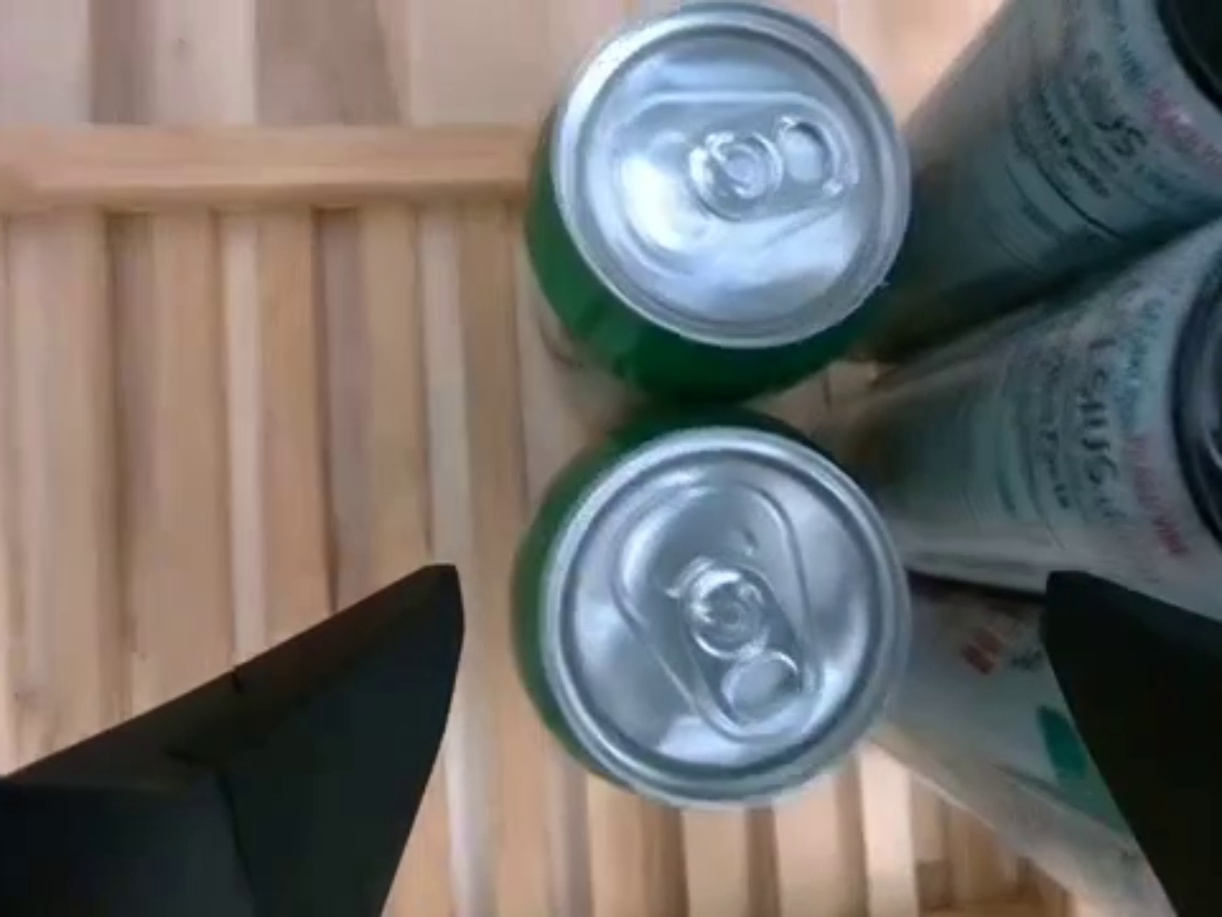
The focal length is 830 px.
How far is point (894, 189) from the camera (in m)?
0.127
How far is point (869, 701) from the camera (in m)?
0.123
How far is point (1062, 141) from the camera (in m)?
0.122
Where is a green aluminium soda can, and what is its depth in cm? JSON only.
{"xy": [721, 192], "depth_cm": 12.2}
